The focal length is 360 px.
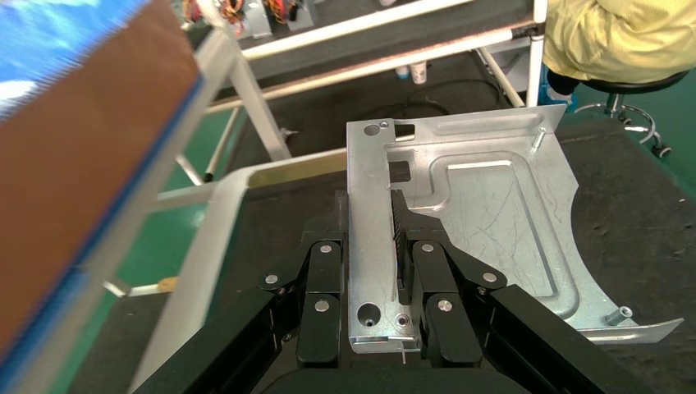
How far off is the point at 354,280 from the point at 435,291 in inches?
1.96

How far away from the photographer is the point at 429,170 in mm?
208

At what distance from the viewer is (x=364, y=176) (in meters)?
0.178

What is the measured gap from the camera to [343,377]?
7.0 cm

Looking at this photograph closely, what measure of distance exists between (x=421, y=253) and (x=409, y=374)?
0.167 ft

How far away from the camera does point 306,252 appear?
0.400 feet

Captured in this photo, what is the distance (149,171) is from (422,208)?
260mm

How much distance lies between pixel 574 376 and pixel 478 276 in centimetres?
3.6

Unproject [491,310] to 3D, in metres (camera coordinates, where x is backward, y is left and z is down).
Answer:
(-0.101, -0.040, 0.031)

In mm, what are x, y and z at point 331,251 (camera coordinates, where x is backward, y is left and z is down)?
(-121, 6, 17)

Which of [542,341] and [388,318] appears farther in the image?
[388,318]

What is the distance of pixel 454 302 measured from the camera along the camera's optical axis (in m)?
0.094

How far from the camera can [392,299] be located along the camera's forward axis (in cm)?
13.6

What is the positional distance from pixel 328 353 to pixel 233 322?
0.027 m

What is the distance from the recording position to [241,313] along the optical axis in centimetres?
9.4

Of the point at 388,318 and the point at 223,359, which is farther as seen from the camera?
the point at 388,318

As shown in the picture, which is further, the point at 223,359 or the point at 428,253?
the point at 428,253

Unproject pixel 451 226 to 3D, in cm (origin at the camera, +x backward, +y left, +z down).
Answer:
(-18.7, -5.4, 1.3)

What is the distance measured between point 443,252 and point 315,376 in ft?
0.206

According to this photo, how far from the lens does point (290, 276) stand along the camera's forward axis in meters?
0.110

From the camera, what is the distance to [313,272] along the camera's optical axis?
0.354ft
